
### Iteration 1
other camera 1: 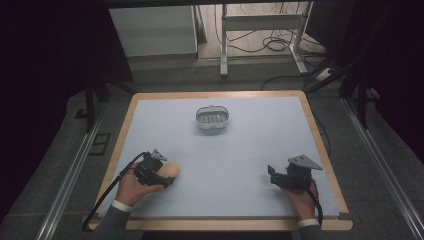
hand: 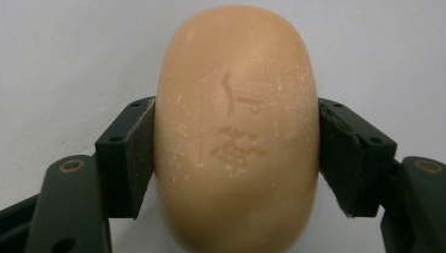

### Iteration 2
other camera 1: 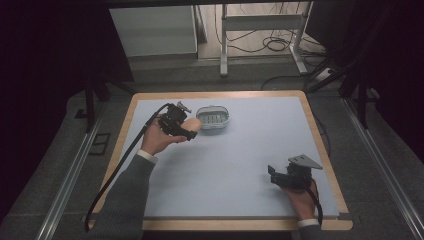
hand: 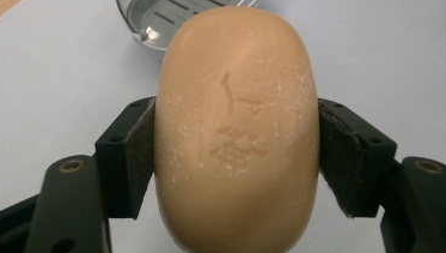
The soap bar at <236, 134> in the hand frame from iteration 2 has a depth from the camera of 3.1 inches.
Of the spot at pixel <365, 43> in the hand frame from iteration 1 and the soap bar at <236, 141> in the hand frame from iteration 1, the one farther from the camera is the spot at pixel <365, 43> in the hand frame from iteration 1.
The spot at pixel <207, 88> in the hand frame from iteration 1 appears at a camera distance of 3.2 inches.
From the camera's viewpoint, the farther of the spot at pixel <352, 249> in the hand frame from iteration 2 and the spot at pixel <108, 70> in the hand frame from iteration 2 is the spot at pixel <108, 70> in the hand frame from iteration 2.
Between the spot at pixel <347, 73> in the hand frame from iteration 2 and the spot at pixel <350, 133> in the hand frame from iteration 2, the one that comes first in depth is the spot at pixel <350, 133> in the hand frame from iteration 2.
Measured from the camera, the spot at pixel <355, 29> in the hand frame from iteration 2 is 9.2 inches away.
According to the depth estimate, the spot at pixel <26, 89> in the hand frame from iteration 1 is 4.8 inches from the camera.
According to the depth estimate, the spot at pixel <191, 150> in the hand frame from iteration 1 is 3.1 inches from the camera.
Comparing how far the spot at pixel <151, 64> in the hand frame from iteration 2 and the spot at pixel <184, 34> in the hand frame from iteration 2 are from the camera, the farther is the spot at pixel <151, 64> in the hand frame from iteration 2.
